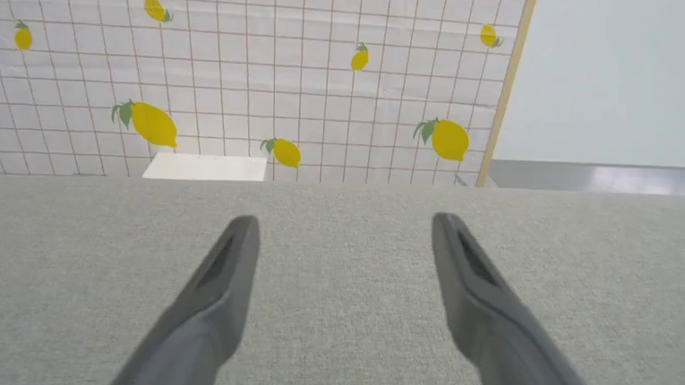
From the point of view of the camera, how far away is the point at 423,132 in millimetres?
902

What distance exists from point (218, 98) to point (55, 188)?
1.694 feet

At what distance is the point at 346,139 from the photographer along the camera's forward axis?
2.930 feet

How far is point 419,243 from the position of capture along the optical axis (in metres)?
0.308

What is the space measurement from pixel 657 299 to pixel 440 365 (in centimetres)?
16.4

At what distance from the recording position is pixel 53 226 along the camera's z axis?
0.966 ft

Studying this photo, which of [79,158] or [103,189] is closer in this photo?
[103,189]

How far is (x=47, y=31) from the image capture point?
73.5 cm

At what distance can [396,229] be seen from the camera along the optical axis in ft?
1.063

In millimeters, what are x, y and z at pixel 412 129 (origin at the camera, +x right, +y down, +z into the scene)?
(141, -130, 896)

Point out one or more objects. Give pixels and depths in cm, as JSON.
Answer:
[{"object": "lemon-patterned wall", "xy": [158, 33], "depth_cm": 75.6}]

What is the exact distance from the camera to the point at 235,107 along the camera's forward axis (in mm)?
838

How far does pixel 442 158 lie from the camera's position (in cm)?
93.7

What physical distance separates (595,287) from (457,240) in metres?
0.233

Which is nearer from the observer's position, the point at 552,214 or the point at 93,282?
the point at 93,282

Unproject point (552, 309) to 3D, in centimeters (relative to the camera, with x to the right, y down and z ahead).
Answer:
(12.4, 6.9, 25.9)

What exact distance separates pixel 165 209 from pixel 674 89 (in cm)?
127.2

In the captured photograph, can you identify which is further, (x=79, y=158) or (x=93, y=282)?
(x=79, y=158)
